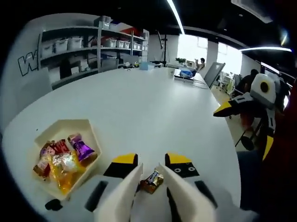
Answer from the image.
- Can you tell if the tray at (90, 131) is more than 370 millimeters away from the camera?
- No
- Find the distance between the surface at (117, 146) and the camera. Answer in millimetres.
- That's 191 millimeters.
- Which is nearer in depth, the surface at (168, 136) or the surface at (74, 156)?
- The surface at (74, 156), I think.
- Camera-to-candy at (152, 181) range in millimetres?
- Looks like 118 millimeters.
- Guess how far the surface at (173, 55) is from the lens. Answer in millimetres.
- That's 4727 millimeters.
